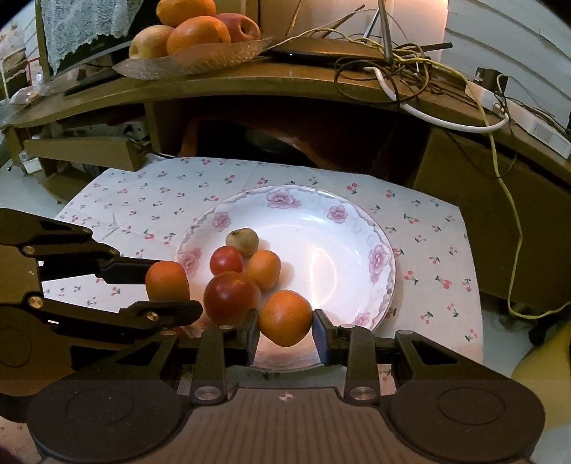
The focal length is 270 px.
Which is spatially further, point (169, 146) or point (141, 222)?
point (169, 146)

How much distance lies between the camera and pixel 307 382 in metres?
0.174

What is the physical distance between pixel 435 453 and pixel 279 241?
0.747 feet

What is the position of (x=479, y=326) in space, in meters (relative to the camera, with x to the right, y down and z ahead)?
(0.177, 0.070, 0.190)

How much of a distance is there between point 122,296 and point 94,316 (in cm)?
15.4

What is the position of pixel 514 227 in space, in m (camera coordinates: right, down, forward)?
(0.318, -0.034, 0.268)

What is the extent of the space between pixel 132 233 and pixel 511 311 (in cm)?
56.3

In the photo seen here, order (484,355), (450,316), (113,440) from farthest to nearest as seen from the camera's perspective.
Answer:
(484,355) > (450,316) > (113,440)

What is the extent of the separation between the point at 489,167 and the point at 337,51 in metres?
0.274

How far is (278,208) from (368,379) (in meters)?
0.224

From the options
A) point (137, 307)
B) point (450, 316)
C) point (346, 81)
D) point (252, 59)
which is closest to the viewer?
point (137, 307)

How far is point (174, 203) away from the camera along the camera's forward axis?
0.310 metres

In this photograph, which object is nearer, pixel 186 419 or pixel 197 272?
pixel 186 419

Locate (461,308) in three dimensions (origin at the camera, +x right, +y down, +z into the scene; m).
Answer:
(0.162, 0.053, 0.205)

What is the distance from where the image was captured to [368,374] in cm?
6.4

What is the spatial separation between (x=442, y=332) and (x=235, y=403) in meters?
0.204

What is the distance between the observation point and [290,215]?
0.268 m

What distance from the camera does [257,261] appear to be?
20.6 cm

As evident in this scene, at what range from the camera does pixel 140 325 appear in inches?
4.30

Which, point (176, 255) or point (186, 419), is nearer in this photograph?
point (186, 419)

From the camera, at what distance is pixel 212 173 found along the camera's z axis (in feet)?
1.139

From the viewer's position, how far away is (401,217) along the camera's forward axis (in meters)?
0.280

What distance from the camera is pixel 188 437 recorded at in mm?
40
